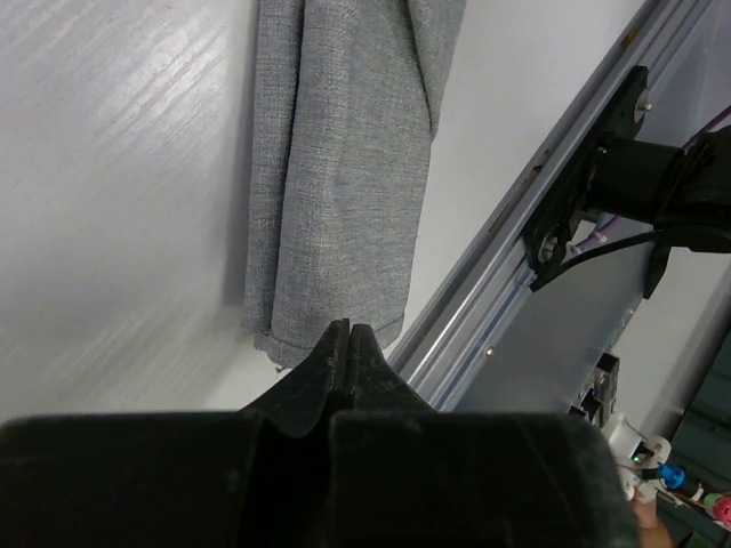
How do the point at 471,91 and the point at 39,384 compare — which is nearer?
the point at 39,384

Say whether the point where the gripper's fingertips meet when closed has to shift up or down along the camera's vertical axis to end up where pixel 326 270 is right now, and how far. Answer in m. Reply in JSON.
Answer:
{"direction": "up", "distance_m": 0.020}

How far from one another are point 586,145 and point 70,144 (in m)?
0.363

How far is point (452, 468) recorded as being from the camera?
31 millimetres

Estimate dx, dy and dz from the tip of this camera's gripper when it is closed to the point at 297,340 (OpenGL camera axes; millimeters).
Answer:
(-21, -6, -16)

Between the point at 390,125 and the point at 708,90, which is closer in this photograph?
the point at 390,125

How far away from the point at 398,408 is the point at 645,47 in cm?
45.8

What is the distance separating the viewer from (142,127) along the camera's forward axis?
13.1 centimetres

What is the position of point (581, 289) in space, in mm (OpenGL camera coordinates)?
(251, -11, -524)

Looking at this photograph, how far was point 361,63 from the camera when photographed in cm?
15.6

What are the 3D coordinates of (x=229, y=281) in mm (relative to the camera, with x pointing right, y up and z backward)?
(-54, 0, -173)

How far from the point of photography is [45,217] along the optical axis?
12.2 cm

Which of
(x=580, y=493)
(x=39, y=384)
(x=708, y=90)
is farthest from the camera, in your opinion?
(x=708, y=90)

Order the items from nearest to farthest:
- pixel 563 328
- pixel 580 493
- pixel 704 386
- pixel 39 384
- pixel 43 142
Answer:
1. pixel 580 493
2. pixel 43 142
3. pixel 39 384
4. pixel 563 328
5. pixel 704 386

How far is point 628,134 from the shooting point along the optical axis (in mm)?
419

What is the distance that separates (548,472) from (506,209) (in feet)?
1.008

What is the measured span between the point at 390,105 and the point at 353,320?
0.087m

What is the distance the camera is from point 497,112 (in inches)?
10.34

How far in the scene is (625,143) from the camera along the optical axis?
362mm

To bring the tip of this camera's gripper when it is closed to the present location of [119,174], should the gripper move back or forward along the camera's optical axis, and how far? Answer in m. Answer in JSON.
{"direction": "back", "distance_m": 0.018}

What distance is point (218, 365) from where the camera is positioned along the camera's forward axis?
18.4cm

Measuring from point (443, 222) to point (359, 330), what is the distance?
0.499 feet

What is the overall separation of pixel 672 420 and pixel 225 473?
2.331 meters

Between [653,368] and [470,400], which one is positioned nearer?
[470,400]

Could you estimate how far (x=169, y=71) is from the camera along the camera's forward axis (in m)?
0.131

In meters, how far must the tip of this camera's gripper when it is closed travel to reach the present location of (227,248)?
0.057

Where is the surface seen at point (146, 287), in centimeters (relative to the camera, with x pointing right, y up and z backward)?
(-7.5, -0.2, -15.0)
